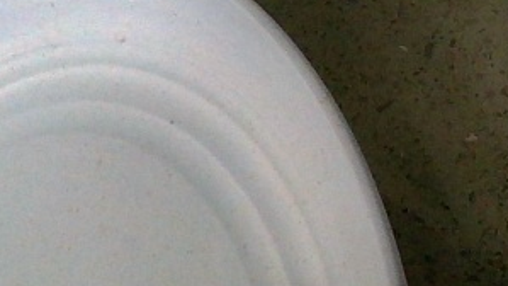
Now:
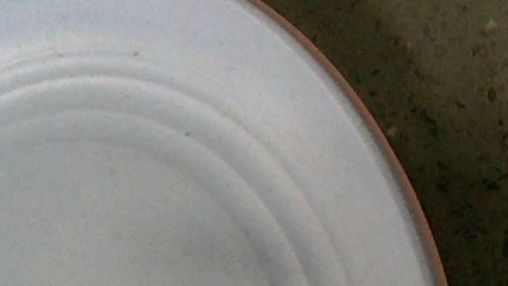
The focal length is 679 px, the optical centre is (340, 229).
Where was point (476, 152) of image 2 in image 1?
[458, 247]
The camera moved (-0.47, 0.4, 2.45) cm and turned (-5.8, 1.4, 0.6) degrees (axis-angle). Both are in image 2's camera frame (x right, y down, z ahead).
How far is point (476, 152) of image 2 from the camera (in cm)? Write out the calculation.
Match in image 1: (458, 247)
Lens distortion: small
Without the rotation = (458, 247) rotated by (5.8, -1.4, -0.6) degrees = (441, 177)
Shift in x = 441 - 476 = -35 px
Pixels from centre = 441 - 340 = 101 px
Depth = (focal length * move right - pixels from centre * move ahead) / shift = (679 * (-0.47) - 101 * 2.45) / (-35) = (-319.13 - 247.45) / (-35) = -566.58 / (-35) = 16.2 cm
